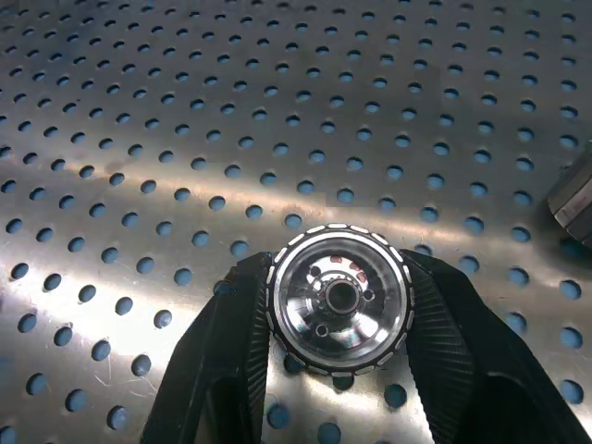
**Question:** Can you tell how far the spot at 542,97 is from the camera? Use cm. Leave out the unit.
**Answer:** 16.2

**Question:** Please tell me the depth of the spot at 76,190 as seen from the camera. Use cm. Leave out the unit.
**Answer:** 15.5

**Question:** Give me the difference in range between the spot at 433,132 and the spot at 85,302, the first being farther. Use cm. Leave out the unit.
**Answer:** 2.5

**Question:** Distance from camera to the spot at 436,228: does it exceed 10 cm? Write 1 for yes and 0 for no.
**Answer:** 1

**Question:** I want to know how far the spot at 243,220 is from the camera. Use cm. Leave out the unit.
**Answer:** 14.1

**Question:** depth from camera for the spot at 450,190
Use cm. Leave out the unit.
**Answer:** 14.2

